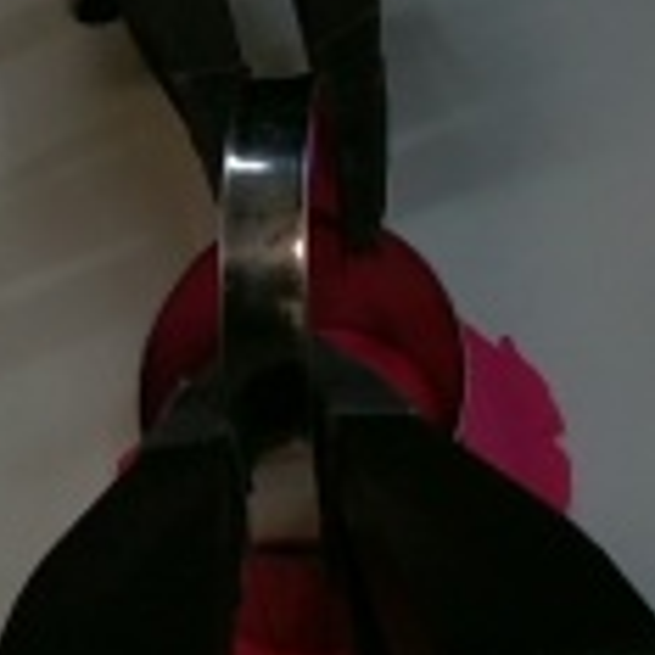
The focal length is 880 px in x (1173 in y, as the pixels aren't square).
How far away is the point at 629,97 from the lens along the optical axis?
0.191m

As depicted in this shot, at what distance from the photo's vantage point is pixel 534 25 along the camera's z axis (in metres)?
0.202

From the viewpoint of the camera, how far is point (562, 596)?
8.3 cm

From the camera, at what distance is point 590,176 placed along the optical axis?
7.18 inches

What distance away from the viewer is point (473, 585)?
86mm

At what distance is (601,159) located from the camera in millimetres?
184

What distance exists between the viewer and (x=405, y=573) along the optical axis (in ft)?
0.291

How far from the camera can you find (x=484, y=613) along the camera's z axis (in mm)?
82

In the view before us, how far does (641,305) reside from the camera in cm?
16.9
